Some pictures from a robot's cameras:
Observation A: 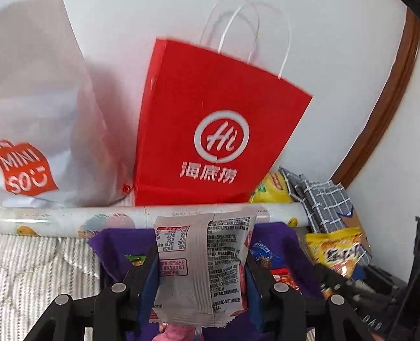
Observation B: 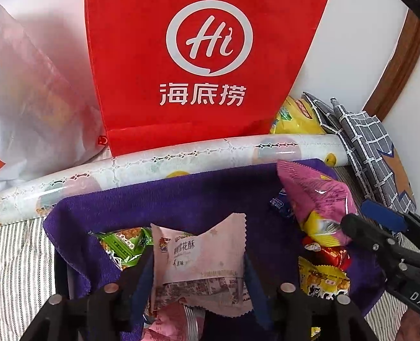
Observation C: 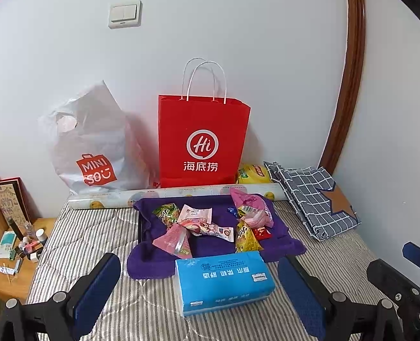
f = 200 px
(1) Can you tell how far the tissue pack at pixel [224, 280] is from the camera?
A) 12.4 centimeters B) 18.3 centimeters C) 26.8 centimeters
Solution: C)
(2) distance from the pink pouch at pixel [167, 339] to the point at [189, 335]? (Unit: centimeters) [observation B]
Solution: 1.5 centimeters
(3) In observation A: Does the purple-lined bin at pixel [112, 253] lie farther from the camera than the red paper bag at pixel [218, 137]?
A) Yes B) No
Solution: B)
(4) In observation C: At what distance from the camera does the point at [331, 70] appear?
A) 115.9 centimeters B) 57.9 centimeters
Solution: B)
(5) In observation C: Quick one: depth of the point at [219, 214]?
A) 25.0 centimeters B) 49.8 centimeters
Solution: B)
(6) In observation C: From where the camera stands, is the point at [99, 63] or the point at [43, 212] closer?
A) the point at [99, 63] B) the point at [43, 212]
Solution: A)
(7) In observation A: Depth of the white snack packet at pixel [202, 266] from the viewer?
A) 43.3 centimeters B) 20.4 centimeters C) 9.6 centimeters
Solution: C)
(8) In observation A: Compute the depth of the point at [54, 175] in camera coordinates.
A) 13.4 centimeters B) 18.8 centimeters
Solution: B)
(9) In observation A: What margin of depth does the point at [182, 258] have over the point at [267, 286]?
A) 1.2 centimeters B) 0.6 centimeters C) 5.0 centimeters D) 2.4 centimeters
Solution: D)
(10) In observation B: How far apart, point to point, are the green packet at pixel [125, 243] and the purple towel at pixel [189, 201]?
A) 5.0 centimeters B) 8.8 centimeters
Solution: B)
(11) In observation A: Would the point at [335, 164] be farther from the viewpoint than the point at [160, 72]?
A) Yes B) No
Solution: A)
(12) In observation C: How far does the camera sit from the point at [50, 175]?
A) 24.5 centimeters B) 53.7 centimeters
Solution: B)
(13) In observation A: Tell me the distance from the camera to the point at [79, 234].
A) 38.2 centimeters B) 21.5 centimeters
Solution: B)
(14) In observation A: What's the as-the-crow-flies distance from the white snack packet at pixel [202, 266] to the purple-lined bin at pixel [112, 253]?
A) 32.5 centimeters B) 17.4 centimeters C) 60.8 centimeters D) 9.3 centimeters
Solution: B)
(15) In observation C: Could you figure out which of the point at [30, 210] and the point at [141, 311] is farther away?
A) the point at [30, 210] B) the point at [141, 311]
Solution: A)
